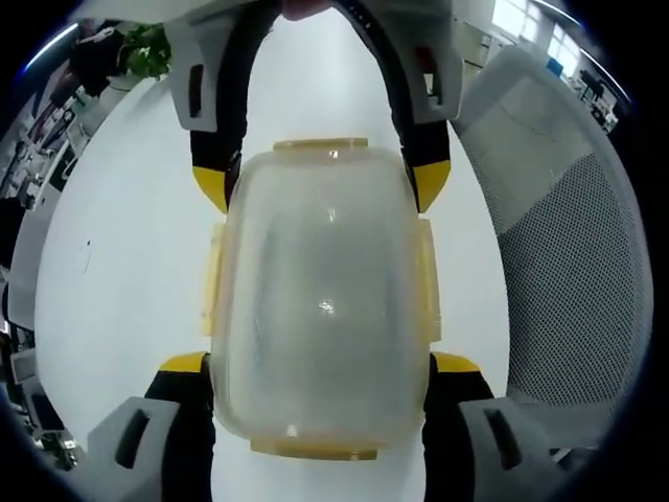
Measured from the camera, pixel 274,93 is 27.9 cm away.
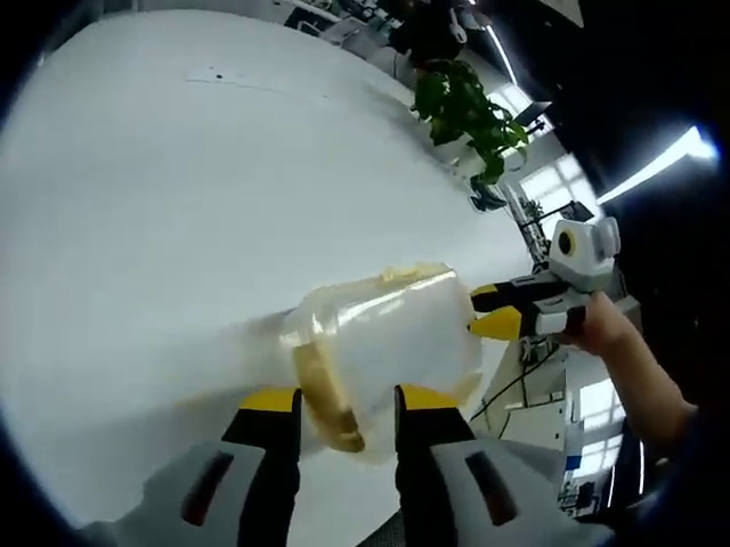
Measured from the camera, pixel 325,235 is 23.4 cm away.
